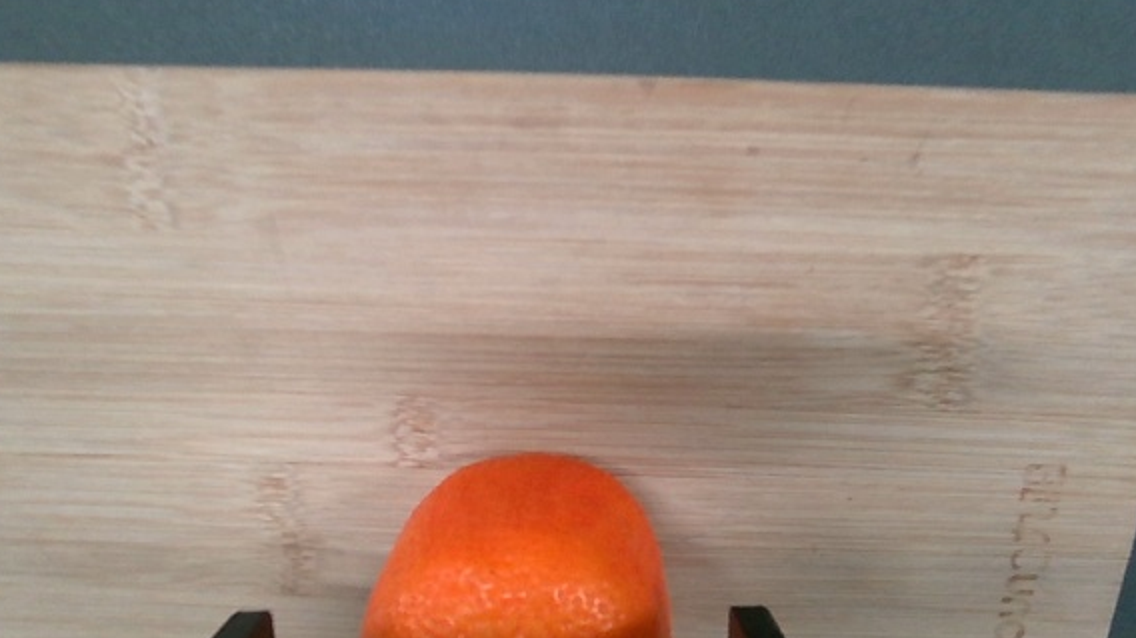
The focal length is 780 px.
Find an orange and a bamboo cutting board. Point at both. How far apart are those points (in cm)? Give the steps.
Orange: pixel (519, 627), depth ≈ 14.1 cm
Bamboo cutting board: pixel (861, 327), depth ≈ 17.8 cm
Difference across the image ≈ 9.6 cm
Depth difference = 17.8 − 14.1 = 3.7 cm
Total distance = √(difference across the image² + depth difference²) = √(9.6² + 3.7²) = 10.3 cm
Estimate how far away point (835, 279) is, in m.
0.175
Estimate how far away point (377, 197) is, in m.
0.174
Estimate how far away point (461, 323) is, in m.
0.181
